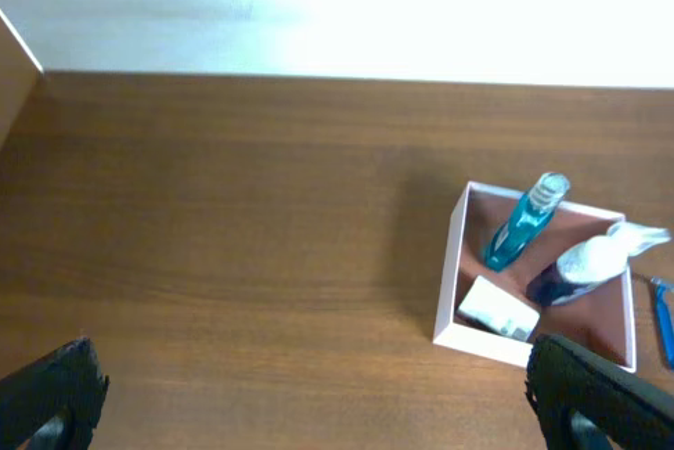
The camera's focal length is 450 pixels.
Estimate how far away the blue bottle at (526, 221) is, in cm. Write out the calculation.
Actual size ≈ 3.6 cm
Edge pixels: (514, 212), (540, 231)
Apparent size = sqrt((540 - 514)^2 + (231 - 212)^2) = 32 px
Depth = focal length * actual size / apparent size = 450 * 3.6 / 32 = 50.6 cm
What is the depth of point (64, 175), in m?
0.706
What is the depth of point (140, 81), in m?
0.807
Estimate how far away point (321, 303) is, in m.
0.595
